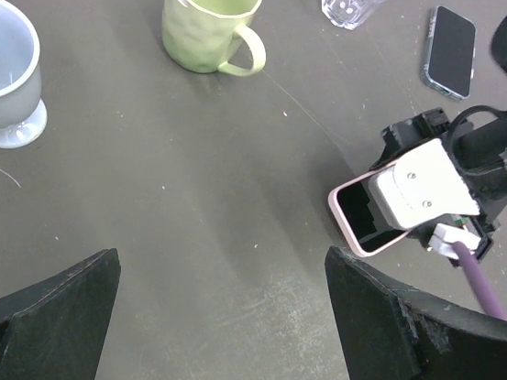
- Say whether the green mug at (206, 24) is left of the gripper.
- yes
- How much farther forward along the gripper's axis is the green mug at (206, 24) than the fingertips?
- 252 mm
